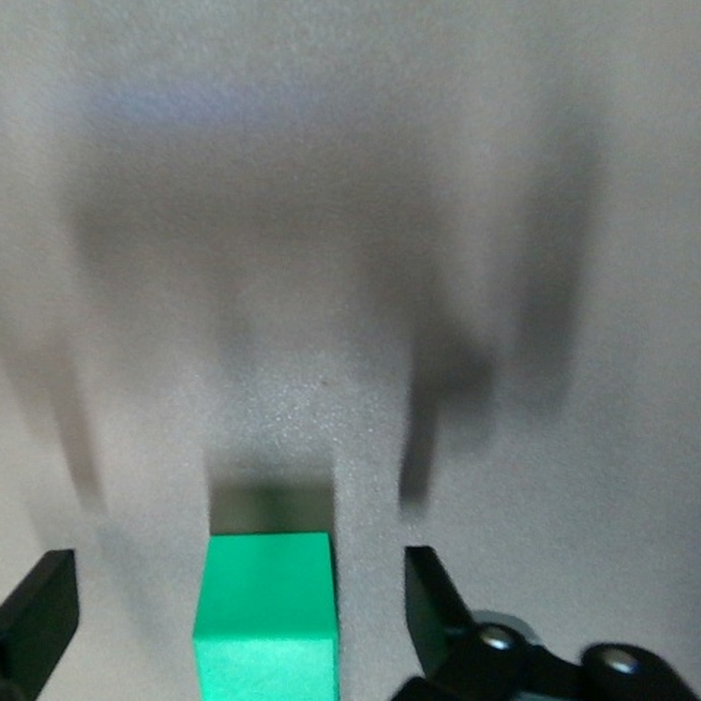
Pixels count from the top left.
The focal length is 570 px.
### What translation, sideways and vertical only, points the jaws at the green cube at (265, 612), in centimetres? Use a full sentence.
Depth aside, aligning with the green cube at (265, 612) needs a move of 0.7 centimetres to the right and 0.0 centimetres down.

